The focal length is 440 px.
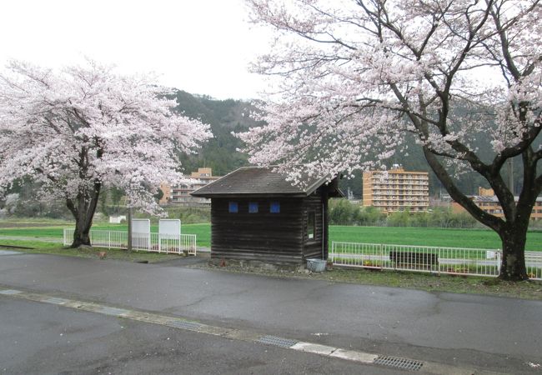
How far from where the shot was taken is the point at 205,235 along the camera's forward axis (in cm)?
3466

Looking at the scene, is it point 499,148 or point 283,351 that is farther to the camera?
point 499,148

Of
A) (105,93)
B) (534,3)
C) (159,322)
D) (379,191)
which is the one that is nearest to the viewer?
(159,322)

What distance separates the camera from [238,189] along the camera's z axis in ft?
49.1

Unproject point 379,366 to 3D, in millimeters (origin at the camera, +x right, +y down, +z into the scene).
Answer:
(1348, 2216, 5508)

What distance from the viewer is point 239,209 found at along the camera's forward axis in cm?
1513

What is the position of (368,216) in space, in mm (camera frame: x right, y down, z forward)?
(12058, 3540, 54719)

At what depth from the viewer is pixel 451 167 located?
54.9ft

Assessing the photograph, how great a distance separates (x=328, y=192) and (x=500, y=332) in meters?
9.09

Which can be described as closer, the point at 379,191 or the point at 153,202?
the point at 153,202

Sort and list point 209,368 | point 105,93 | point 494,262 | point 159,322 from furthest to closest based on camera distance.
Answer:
1. point 105,93
2. point 494,262
3. point 159,322
4. point 209,368

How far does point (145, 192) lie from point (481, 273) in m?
13.8

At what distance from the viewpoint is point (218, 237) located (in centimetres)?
1552

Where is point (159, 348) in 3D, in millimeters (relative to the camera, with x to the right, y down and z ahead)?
(-1549, 2245, 6188)

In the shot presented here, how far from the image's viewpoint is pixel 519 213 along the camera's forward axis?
11648mm

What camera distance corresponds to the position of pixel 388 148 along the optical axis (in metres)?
12.5

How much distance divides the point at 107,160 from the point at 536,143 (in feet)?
88.2

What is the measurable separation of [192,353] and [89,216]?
16017mm

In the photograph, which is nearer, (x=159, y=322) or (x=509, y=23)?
(x=159, y=322)

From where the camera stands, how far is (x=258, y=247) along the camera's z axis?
14.6 metres

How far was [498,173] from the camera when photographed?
38.4ft

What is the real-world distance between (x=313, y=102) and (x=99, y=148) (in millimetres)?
10681

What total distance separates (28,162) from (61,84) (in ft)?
11.4
